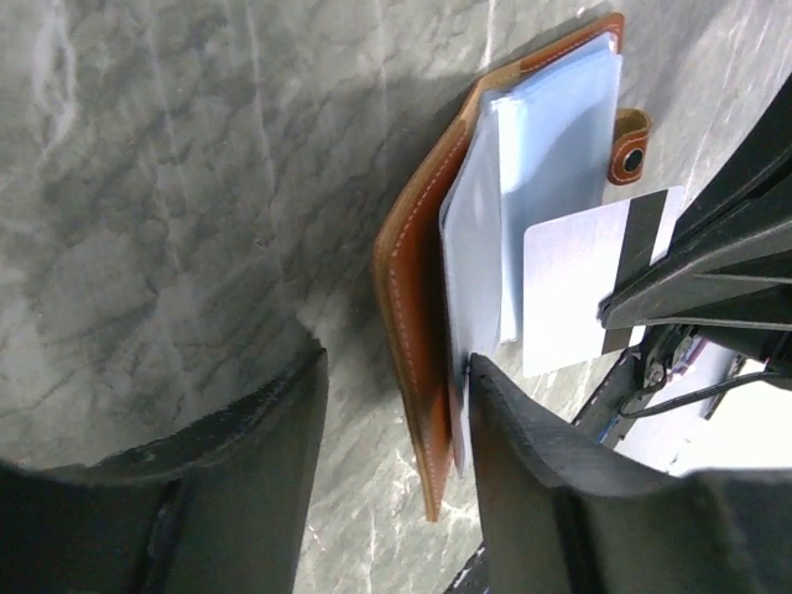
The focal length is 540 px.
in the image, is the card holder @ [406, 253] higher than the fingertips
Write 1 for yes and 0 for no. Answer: 1
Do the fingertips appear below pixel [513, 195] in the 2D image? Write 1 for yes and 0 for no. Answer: 1
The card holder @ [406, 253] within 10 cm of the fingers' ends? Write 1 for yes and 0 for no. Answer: 1
